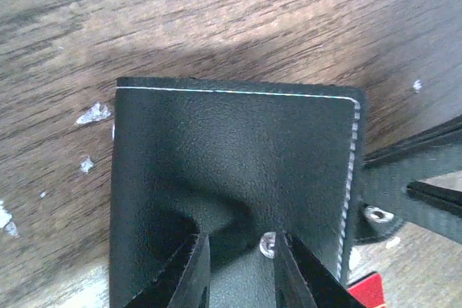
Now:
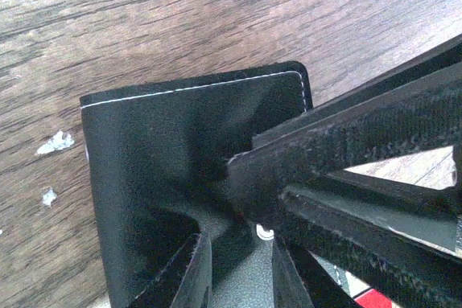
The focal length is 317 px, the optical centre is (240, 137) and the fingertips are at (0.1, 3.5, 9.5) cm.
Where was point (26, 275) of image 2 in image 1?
[66, 234]
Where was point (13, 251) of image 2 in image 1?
[54, 212]
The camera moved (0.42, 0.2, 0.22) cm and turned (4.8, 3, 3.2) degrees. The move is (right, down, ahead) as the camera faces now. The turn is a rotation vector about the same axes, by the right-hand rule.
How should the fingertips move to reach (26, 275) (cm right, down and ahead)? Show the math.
Match in image 1: (66, 234)
Lens distortion: small
With the camera's turn undone = (66, 234) rotated by (-4.8, -3, -3.2) degrees = (45, 278)
Shift in x = 45 − 26 = 19 px
Pixels from centre = 45 − 240 = -195 px
Depth = (focal length × move right − pixels from centre × move ahead) ÷ shift = (317 × 0.42 − (-195) × 0.22) ÷ 19 = (133.14 − (-42.9)) ÷ 19 = 176.04 ÷ 19 = 9.3 cm
Right of the camera ≈ -6.4 cm
Down from the camera ≈ 4.1 cm
From the fingertips = (right, down, depth) − fingertips = (-6.4, 4.1, 9.3) − (0.1, 3.5, 9.5) = (-6.5, 0.6, -0.2) cm
Is that point where the fingertips would close? no
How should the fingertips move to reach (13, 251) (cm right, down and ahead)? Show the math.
Match in image 1: (54, 212)
Lens distortion: small, but there's too little parallax to triangulate reliably
Depth ≈ 9.1 cm
Right of the camera = (x − centre x) × depth ÷ focal length = (13 − 240) × 9.1 ÷ 317 = -6.5 cm
Down from the camera = (y − centre y) × depth ÷ focal length = (251 − 137) × 9.1 ÷ 317 = 3.3 cm
From the fingertips = (right, down, depth) − fingertips = (-6.5, 3.3, 9.1) − (0.1, 3.5, 9.5) = (-6.6, -0.2, -0.4) cm
Is that point where the fingertips would close? no
